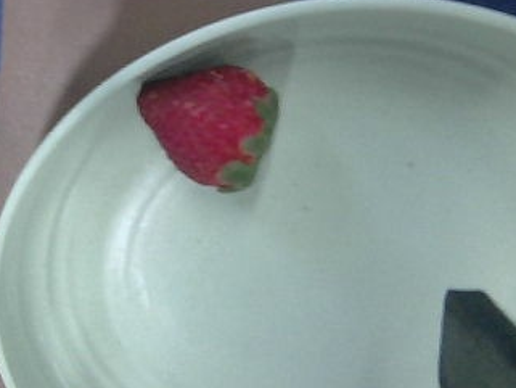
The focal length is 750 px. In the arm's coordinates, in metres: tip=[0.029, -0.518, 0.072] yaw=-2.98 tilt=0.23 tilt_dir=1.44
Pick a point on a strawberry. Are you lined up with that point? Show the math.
Strawberry: at (212, 116)
Where the gripper would land: (217, 179)
Offset right in the picture ≈ 0.000 m
Offset up in the picture ≈ 0.028 m
Picture right, in the arm's axes = (cos(yaw), sin(yaw)) = (cos(-2.98), sin(-2.98)) = (-0.987, -0.161)
Picture up, in the arm's axes = (-sin(yaw), cos(yaw)) = (0.161, -0.987)
Move = offset right × picture right + offset up × picture up = 0.000 × (-0.987, -0.161) + 0.028 × (0.161, -0.987) = (0.005, -0.028) m
Target = tip + move = (0.029, -0.518) + (0.005, -0.028) = (0.034, -0.546) m
Distance to move = √(0.005² + (-0.028)²) = 0.028 m
Lined up (within 0.02 m)? 0.028 ≥ 0.02, so no
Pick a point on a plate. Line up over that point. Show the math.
Plate: at (216, 353)
Where the gripper would land: (217, 179)
Offset right in the picture ≈ 0.000 m
Offset up in the picture ≈ -0.066 m
Picture right, in the arm's axes = (cos(yaw), sin(yaw)) = (cos(-2.98), sin(-2.98)) = (-0.987, -0.161)
Picture up, in the arm's axes = (-sin(yaw), cos(yaw)) = (0.161, -0.987)
Move = offset right × picture right + offset up × picture up = 0.000 × (-0.987, -0.161) + (-0.066) × (0.161, -0.987) = (-0.011, 0.065) m
Target = tip + move = (0.029, -0.518) + (-0.011, 0.065) = (0.018, -0.453) m
Distance to move = √((-0.011)² + 0.065²) = 0.066 m
Lined up already (within 0.02 m)? 0.066 ≥ 0.02, so no
